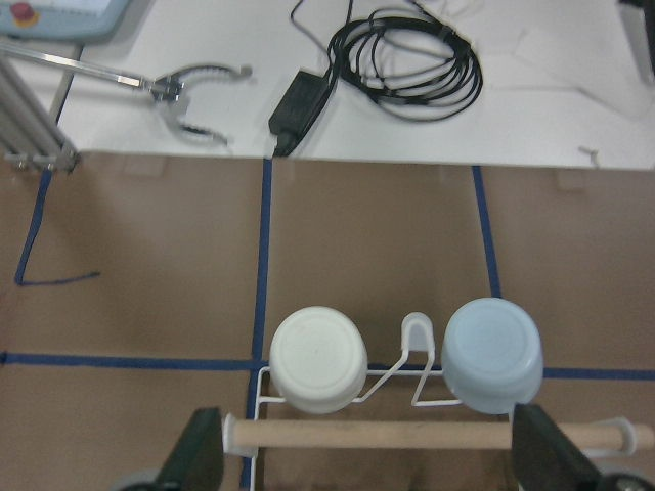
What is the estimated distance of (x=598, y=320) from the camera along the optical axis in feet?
1.55

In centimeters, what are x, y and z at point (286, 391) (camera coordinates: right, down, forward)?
(-2.7, 8.9, 29.0)

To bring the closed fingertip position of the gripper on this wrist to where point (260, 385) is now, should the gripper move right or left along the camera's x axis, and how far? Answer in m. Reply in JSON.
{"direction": "left", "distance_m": 0.075}

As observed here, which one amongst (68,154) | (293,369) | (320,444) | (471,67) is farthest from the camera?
(471,67)

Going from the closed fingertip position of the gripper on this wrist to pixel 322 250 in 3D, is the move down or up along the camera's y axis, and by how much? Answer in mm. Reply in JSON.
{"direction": "up", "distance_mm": 53}

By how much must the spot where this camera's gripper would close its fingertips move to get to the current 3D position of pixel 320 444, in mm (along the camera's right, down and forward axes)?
(-17, 50, 96)

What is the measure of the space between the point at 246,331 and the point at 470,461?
0.23m

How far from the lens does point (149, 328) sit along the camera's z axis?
1.498 feet

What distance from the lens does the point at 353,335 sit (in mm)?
297

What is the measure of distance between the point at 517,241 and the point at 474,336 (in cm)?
23.1

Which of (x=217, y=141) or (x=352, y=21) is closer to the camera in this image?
(x=217, y=141)

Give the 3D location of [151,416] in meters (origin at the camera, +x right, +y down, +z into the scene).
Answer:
(-0.158, 0.153, 0.423)

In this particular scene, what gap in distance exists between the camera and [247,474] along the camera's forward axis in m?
0.41

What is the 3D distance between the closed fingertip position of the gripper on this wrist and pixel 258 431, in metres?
0.12

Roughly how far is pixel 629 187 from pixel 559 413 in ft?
0.91

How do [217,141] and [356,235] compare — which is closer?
[356,235]

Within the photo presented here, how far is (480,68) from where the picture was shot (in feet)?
2.31

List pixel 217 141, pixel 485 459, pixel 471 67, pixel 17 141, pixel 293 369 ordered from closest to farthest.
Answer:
1. pixel 293 369
2. pixel 485 459
3. pixel 17 141
4. pixel 217 141
5. pixel 471 67

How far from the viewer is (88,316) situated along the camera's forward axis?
459 millimetres

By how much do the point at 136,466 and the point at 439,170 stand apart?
1.385 feet

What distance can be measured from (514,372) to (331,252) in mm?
239

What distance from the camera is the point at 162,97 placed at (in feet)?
2.13

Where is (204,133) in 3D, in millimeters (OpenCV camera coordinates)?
(-167, -150, 636)

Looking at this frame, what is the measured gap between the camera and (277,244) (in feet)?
1.63

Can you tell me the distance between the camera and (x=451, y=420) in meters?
0.43

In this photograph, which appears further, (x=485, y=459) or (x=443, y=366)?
(x=485, y=459)

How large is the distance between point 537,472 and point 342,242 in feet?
1.25
